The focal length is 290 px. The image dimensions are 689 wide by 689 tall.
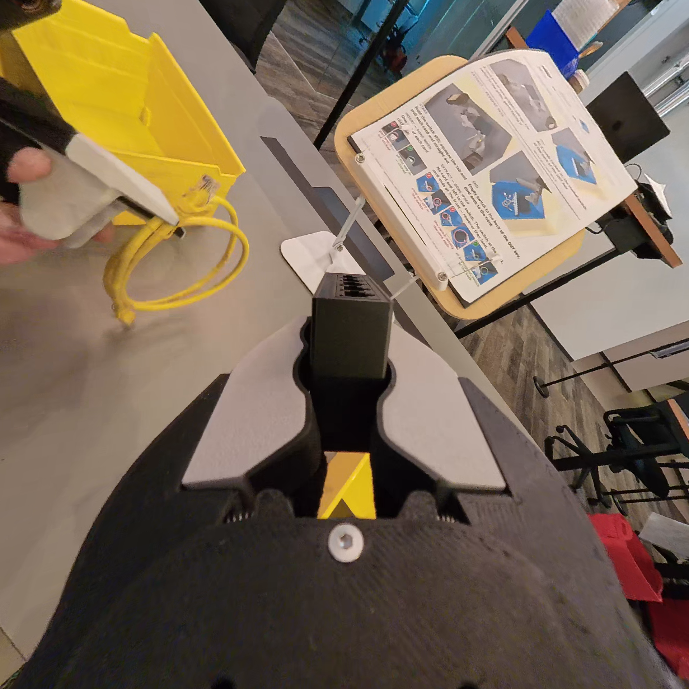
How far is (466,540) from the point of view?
5.0cm

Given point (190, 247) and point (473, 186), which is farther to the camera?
point (473, 186)

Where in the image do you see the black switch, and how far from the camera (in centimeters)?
(350,328), 8.5 centimeters

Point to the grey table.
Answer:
(112, 373)

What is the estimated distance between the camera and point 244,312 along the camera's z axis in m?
0.379

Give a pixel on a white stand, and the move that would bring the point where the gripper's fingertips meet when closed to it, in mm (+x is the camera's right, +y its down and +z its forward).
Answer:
(484, 179), offset (195, -219, 258)

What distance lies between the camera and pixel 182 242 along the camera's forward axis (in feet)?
1.212

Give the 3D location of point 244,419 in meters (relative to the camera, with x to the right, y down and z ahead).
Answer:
(-0.026, 0.020, 0.076)

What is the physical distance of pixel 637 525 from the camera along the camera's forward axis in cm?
292.4

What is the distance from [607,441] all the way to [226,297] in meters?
4.973

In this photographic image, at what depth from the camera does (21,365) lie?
228 mm

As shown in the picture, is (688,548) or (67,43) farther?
(688,548)

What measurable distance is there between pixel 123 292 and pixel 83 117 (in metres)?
0.314

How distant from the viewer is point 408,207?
0.393 m

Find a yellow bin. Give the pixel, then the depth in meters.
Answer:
[123, 104], 0.385 meters

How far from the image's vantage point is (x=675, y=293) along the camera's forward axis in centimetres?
338.6

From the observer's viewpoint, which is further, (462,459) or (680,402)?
(680,402)

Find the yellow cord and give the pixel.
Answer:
(123,271)

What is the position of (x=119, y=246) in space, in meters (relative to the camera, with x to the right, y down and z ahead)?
(-0.245, -0.106, 0.315)

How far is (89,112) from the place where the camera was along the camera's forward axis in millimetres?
366

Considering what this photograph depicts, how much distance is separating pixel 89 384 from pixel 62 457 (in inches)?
2.35

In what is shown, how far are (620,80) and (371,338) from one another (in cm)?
191.1
